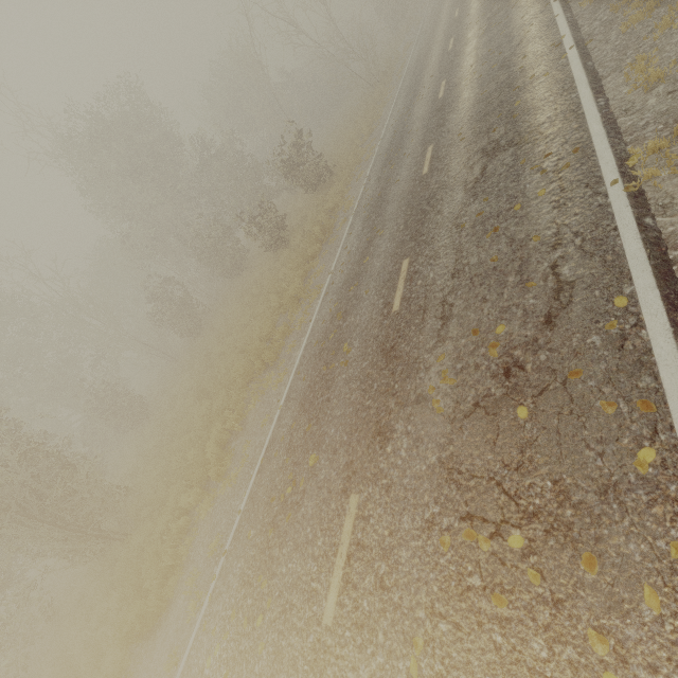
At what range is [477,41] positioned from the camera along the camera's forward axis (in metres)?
12.4

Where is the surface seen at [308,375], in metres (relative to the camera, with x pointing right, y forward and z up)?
(-0.73, 8.22, -0.89)

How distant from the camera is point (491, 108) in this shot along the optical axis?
28.1 ft

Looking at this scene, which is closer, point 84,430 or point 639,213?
point 639,213

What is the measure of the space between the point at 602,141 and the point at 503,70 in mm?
5967

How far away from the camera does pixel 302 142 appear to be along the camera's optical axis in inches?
706

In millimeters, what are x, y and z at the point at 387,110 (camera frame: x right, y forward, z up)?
(2722, 19141, 12890)

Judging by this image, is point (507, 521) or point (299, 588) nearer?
point (507, 521)

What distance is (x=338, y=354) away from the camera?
24.9 ft

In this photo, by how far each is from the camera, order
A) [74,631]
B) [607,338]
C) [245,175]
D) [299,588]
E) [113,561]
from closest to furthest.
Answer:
[607,338] → [299,588] → [74,631] → [113,561] → [245,175]

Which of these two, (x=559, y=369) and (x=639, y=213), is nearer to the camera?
(x=559, y=369)

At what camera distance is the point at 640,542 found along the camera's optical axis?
2.60 m

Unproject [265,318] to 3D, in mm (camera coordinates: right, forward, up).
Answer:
(-2954, 13602, 829)

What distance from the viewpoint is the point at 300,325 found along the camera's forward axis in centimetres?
1098

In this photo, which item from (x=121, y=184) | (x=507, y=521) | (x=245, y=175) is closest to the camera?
(x=507, y=521)

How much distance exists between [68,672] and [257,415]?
8210 millimetres

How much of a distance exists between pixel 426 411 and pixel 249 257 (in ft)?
76.9

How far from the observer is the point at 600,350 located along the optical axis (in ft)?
11.7

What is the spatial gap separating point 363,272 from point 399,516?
6172 millimetres

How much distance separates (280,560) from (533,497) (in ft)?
13.2

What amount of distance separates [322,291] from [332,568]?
26.5 feet

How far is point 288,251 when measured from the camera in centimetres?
1678

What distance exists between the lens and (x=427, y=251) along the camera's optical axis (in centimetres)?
707
